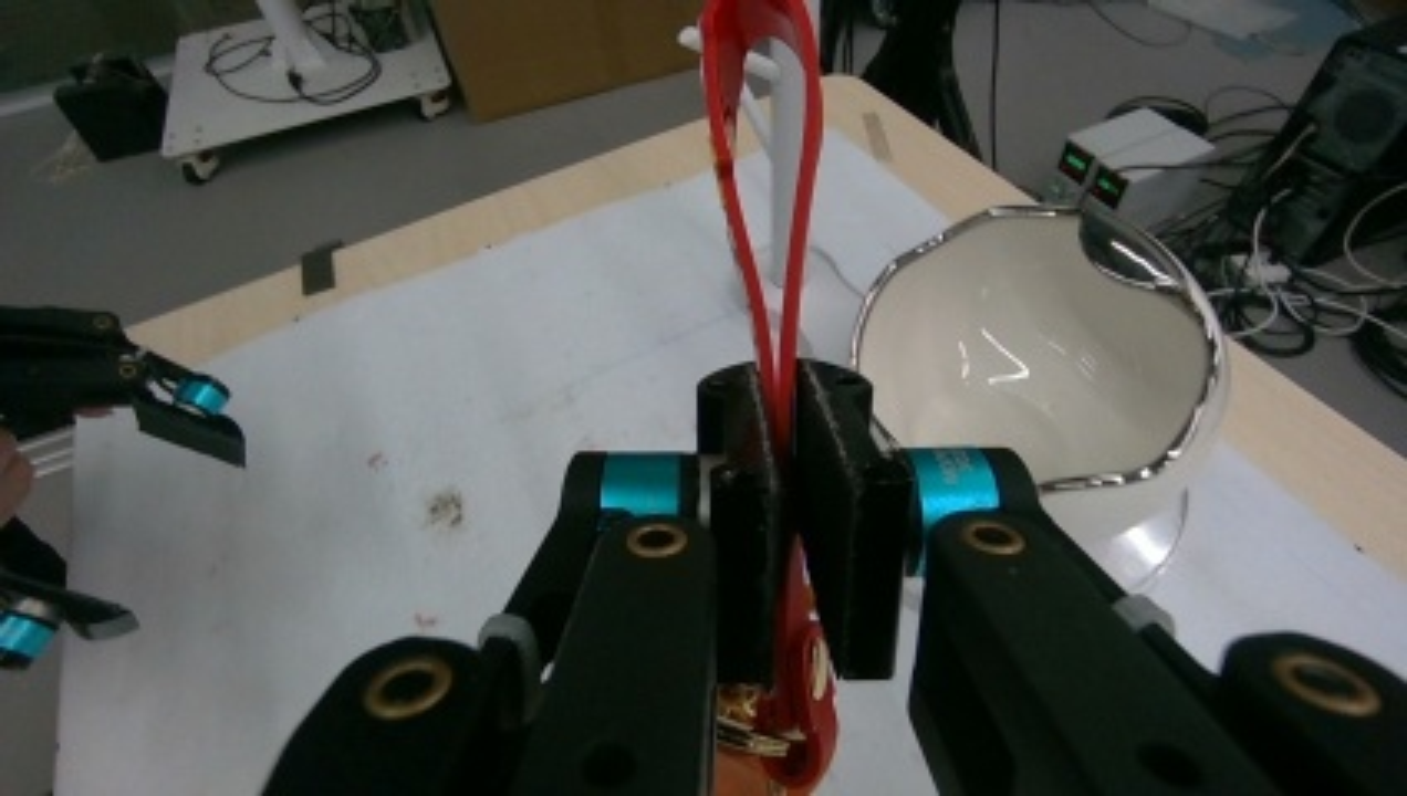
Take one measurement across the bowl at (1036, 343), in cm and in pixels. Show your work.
Real span ≈ 12.9 cm
Opposite edges: (900, 260), (1206, 453)
Span in pixels = √((1206 − 900)² + (453 − 260)²) = 362 px
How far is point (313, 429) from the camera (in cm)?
38.1
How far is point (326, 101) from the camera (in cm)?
172.4
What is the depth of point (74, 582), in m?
0.336
